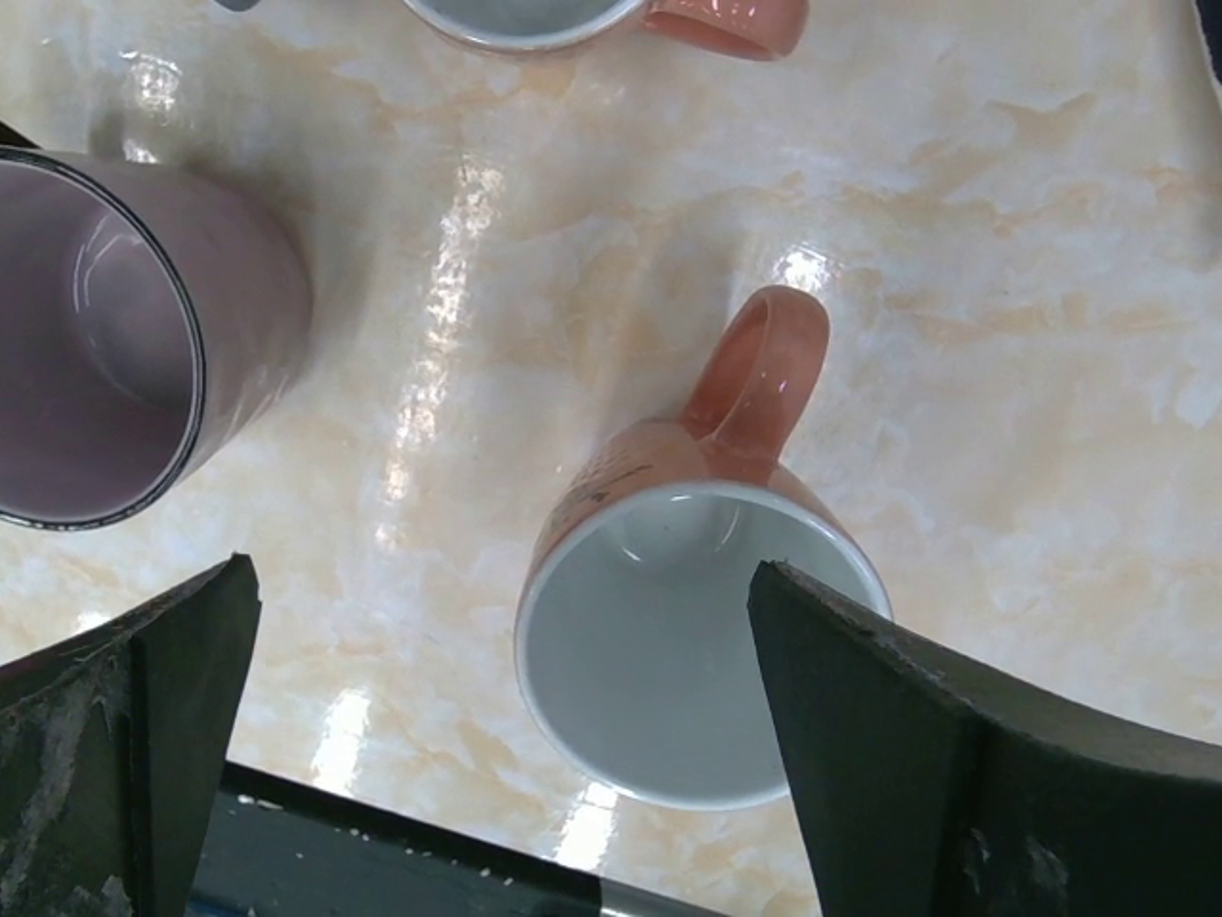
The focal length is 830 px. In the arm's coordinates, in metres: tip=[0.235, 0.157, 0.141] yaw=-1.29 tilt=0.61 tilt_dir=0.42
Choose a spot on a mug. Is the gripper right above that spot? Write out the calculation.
Mug: pixel (77, 291)
Spot straight below the gripper: (548, 424)
Offset right in the picture ≈ -0.151 m
Offset up in the picture ≈ 0.044 m
Picture right, in the arm's axes = (cos(yaw), sin(yaw)) = (cos(-1.29), sin(-1.29)) = (0.277, -0.961)
Picture up, in the arm's axes = (-sin(yaw), cos(yaw)) = (0.961, 0.277)
Move = offset right × picture right + offset up × picture up = -0.151 × (0.277, -0.961) + 0.044 × (0.961, 0.277) = (0.000, 0.157) m
Goal = tip + move = (0.235, 0.157) + (0.000, 0.157) = (0.235, 0.314) m
Distance to move = √(0.000² + 0.157²) = 0.157 m
Lined up (within 0.02 m)? 0.157 ≥ 0.02, so no
